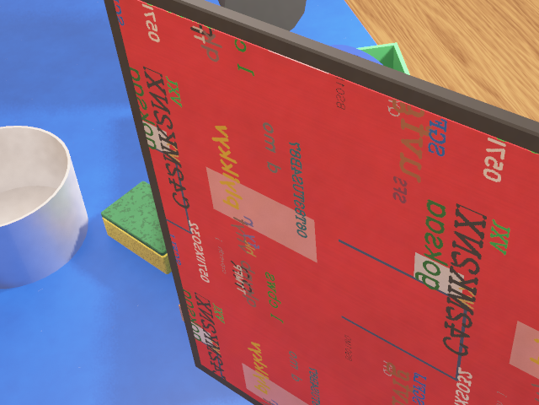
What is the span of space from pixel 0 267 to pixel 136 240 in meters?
0.15

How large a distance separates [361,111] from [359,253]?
0.10 meters

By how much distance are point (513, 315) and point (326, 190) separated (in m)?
0.11

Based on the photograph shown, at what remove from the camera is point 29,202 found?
1024 mm

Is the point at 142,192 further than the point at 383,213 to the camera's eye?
Yes

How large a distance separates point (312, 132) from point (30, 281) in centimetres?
60.7

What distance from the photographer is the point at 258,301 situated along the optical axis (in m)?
0.55

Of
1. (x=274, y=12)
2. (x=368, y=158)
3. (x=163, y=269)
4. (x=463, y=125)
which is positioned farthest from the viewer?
(x=274, y=12)

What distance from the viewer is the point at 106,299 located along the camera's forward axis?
35.74 inches

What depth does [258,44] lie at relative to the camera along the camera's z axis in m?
0.40

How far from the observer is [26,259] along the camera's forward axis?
2.981ft

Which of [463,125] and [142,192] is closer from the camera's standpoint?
[463,125]

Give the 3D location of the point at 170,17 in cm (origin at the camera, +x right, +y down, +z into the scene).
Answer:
(-5.0, -9.4, 42.7)

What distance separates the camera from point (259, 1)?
1025 mm

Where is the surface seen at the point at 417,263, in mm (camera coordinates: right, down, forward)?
(73, 30, 419)

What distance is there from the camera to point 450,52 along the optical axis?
2.77 meters

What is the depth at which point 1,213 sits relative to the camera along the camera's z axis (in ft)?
3.32

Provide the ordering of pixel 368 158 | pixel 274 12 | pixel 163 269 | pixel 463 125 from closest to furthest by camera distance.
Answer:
1. pixel 463 125
2. pixel 368 158
3. pixel 163 269
4. pixel 274 12

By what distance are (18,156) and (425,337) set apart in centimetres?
69.0

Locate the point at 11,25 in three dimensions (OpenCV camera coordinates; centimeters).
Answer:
(-40.6, -27.8, 132.7)

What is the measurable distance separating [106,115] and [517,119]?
87.5cm

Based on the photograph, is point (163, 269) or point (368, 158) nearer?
point (368, 158)

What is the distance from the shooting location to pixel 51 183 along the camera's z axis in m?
1.03
